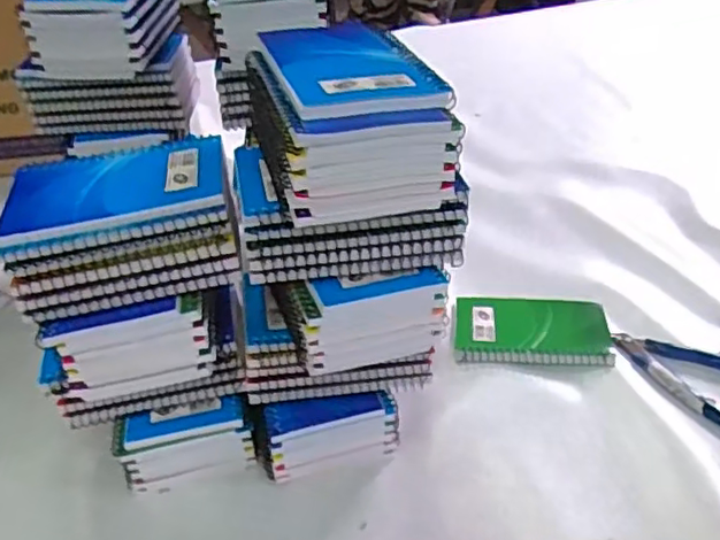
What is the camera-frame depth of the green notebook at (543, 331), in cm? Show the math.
Edges: (453, 329), (611, 335)
True span across the line of sight ≈ 13.6 cm
Span in pixels = sqrt((611 - 453)^2 + (335 - 329)^2) = 158 px
Focal length ≈ 710 px
Distance from the camera = focal length * true span / span in pixels = 710 * 13.6 / 158 = 61.1 cm
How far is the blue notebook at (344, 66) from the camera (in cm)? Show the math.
Edges: (259, 35), (454, 104)
True span across the line of sight ≈ 11.7 cm
Span in pixels = sqrt((454 - 259)^2 + (104 - 35)^2) = 207 px
Distance from the camera = focal length * true span / span in pixels = 710 * 11.7 / 207 = 40.1 cm
